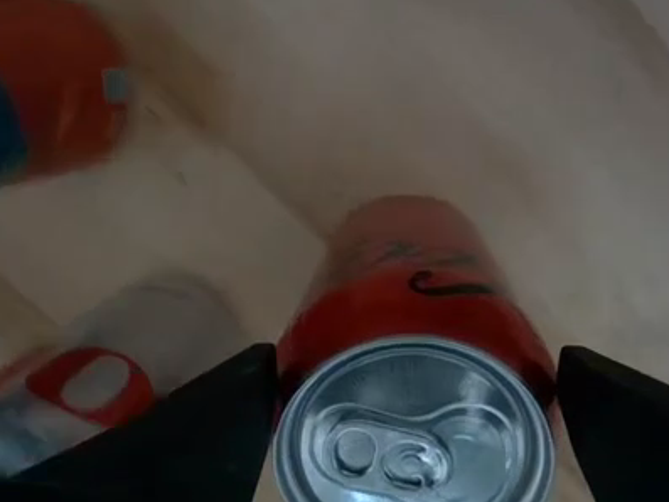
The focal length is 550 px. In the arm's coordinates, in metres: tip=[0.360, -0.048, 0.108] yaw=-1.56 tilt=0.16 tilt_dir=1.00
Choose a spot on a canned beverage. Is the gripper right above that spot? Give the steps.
Canned beverage: at (413, 448)
Where the gripper would land: (425, 372)
Gap right in the image ~ -0.002 m
Gap up in the image ~ -0.010 m
Image right, in the arm's axes = (cos(yaw), sin(yaw)) = (cos(-1.56), sin(-1.56)) = (0.011, -1.000)
Image up, in the arm's axes = (-sin(yaw), cos(yaw)) = (1.000, 0.011)
Move = gap right * image right + gap up * image up = -0.002 * (0.011, -1.000) + (-0.010) * (1.000, 0.011) = (-0.010, 0.002) m
New position = tip + move = (0.360, -0.048) + (-0.010, 0.002) = (0.350, -0.046) m
Distance to move = sqrt((-0.010)**2 + 0.002**2) = 0.010 m
Lined up (within 0.02 m)? 0.010 < 0.02, so yes
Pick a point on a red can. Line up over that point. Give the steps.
Red can: at (406, 282)
Where the gripper would land: (425, 372)
Gap right in the image ~ -0.005 m
Gap up in the image ~ 0.018 m
Image right, in the arm's axes = (cos(yaw), sin(yaw)) = (cos(-1.56), sin(-1.56)) = (0.011, -1.000)
Image up, in the arm's axes = (-sin(yaw), cos(yaw)) = (1.000, 0.011)
Move = gap right * image right + gap up * image up = -0.005 * (0.011, -1.000) + 0.018 * (1.000, 0.011) = (0.018, 0.005) m
New position = tip + move = (0.360, -0.048) + (0.018, 0.005) = (0.378, -0.043) m
Distance to move = sqrt(0.018**2 + 0.005**2) = 0.019 m
Lined up already (within 0.02 m)? 0.019 < 0.02, so yes
